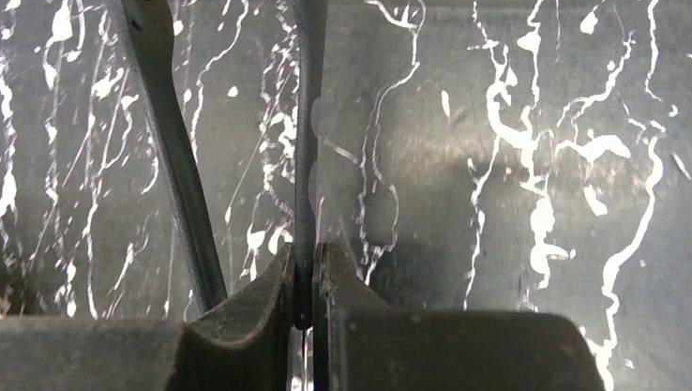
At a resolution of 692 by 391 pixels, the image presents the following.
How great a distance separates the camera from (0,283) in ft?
0.81

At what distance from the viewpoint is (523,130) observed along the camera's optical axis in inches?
6.53

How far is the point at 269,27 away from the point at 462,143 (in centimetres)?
10.6

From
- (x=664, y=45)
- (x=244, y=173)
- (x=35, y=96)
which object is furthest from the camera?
(x=35, y=96)

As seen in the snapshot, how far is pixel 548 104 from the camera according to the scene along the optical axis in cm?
16.3

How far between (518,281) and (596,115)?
71 mm

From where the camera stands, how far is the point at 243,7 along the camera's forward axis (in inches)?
7.80

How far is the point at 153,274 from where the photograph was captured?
21.6 centimetres

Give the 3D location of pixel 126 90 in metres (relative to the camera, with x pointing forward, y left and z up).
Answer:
(0.219, 0.121, 0.058)

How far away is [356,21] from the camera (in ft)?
0.60

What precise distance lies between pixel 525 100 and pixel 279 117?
0.11m

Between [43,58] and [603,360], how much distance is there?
32.4cm

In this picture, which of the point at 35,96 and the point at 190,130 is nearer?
the point at 190,130

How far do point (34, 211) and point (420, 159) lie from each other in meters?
0.23

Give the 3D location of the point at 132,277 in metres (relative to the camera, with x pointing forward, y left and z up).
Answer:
(0.219, 0.118, -0.045)

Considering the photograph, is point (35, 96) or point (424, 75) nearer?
point (424, 75)

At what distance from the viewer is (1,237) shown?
24.6 centimetres

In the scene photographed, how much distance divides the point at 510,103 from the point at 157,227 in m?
0.18

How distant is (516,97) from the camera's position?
0.17 metres

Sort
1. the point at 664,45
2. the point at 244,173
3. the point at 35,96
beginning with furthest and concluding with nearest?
1. the point at 35,96
2. the point at 244,173
3. the point at 664,45

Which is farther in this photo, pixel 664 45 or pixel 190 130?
pixel 190 130

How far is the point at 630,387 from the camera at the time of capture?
157 millimetres

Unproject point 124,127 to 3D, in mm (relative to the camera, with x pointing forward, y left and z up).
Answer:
(219, 122, 37)
